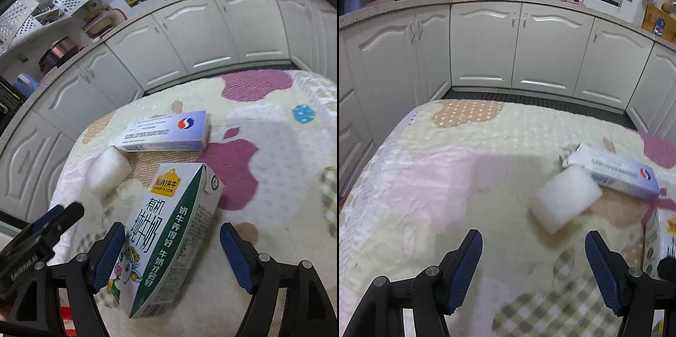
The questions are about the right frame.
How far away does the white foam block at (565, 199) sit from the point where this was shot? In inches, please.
6.0 inches
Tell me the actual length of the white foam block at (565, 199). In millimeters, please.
62 millimeters
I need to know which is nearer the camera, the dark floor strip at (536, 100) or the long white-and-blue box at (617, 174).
the long white-and-blue box
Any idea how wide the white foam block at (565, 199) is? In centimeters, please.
3.8 centimeters
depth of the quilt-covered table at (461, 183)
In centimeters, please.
18.5 centimeters
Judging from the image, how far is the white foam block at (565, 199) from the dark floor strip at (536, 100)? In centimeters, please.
130.6 centimeters
